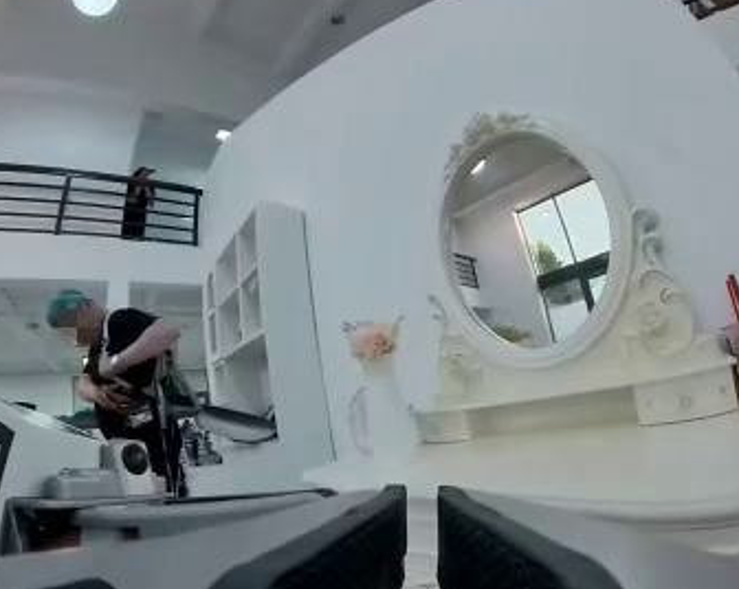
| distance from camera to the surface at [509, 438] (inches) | 25.4 |
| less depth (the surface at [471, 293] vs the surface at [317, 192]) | surface at [471, 293] |
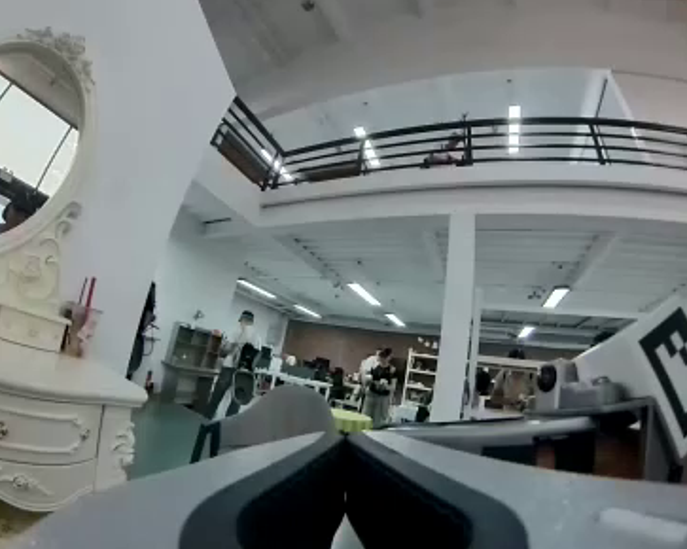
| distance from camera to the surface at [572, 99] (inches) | 121.0 |
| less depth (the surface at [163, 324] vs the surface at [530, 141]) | surface at [530, 141] |
